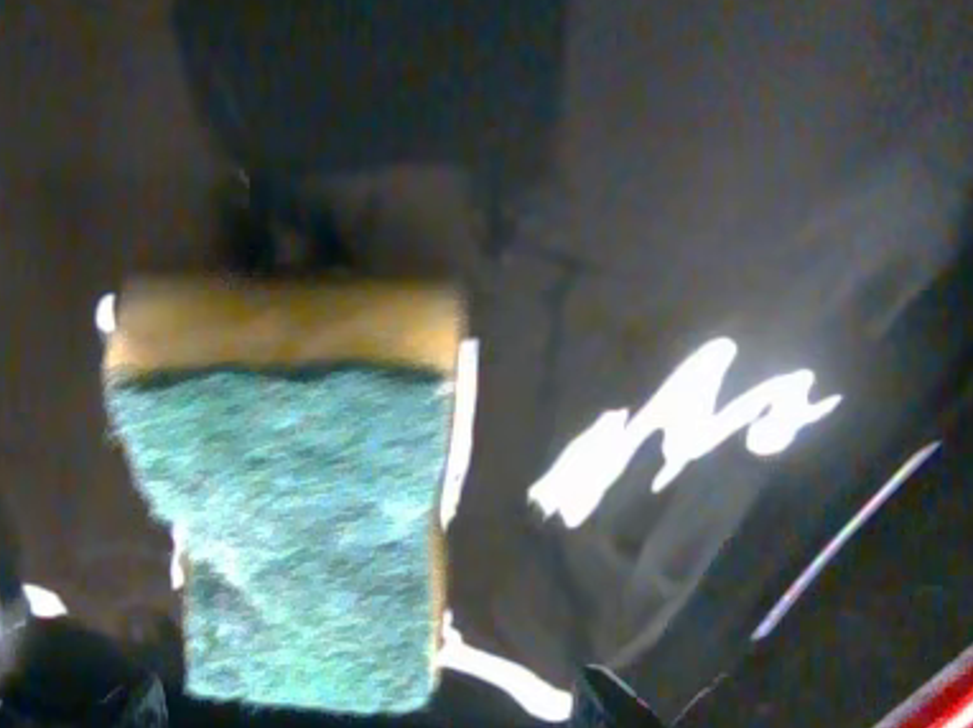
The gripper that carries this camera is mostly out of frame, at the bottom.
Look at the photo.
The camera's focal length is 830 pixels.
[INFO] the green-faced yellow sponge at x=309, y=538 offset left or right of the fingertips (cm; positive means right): -1.1
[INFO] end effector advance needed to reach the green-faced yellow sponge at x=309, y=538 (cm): 5.3
